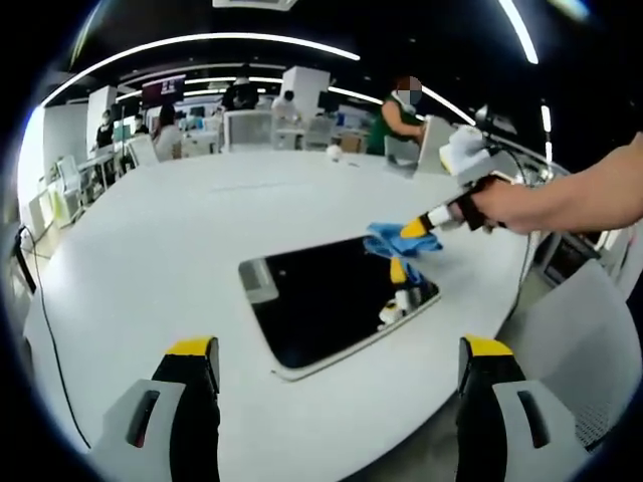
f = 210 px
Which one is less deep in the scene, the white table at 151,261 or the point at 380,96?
The white table at 151,261
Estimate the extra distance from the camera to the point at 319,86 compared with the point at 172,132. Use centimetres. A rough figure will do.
Around 325 centimeters
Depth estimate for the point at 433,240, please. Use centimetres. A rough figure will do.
Around 31 centimeters
